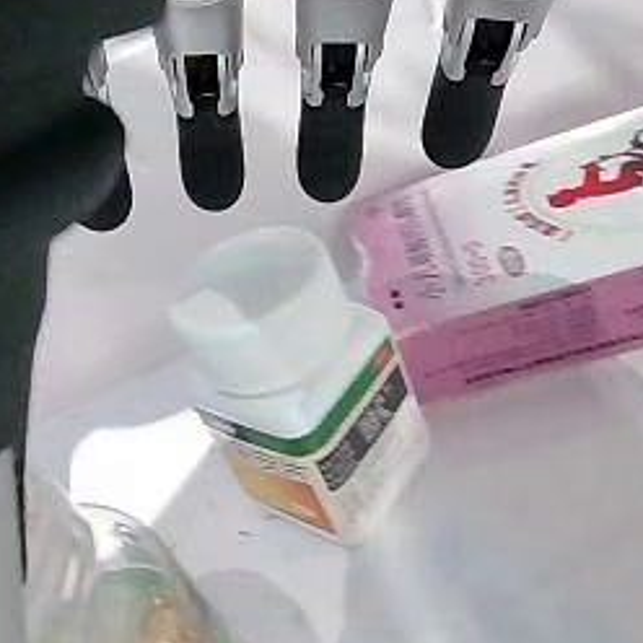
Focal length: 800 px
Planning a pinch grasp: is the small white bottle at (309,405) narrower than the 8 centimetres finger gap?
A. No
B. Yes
B
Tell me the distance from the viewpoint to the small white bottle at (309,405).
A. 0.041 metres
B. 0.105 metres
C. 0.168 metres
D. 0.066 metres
C
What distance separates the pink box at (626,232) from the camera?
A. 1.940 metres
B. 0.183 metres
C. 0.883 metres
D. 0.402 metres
B
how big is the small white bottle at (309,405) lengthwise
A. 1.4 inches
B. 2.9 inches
B
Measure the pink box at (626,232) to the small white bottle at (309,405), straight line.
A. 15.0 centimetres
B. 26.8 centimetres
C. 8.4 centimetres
C
